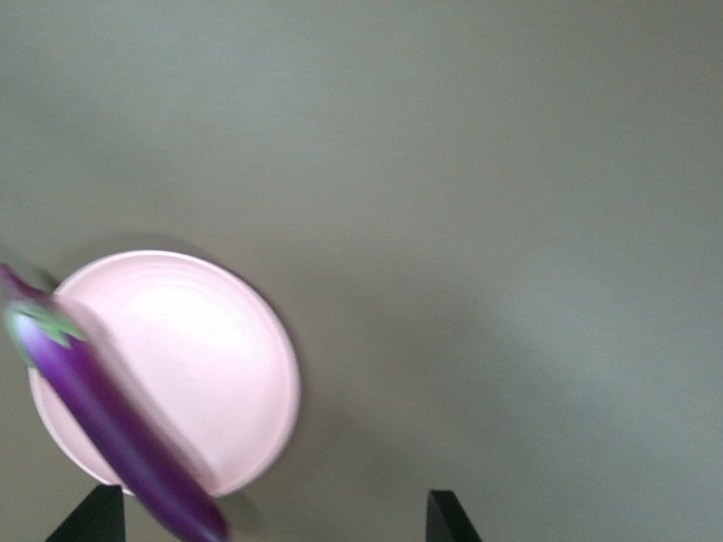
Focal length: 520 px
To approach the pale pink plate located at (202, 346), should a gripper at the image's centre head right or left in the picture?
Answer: Left.
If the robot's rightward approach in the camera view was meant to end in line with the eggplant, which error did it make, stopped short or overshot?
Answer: Overshot.
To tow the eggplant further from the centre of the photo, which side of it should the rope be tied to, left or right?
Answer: Left.
